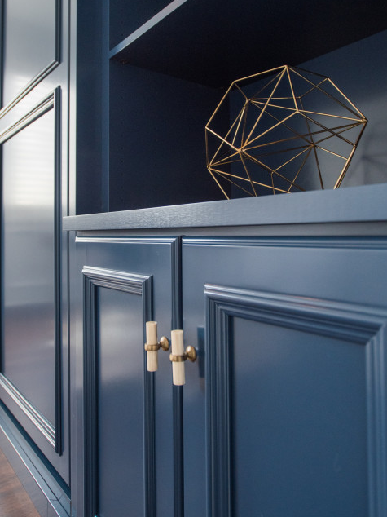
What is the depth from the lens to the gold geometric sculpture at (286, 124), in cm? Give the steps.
Edge pixels: (205, 129), (365, 129)
Actual span across the line of sight ~ 35.7 cm
Apparent span = 365 - 205 = 160 px
Focal length ~ 440 px
Distance = focal length * actual span / apparent span = 440 * 35.7 / 160 = 98.2 cm
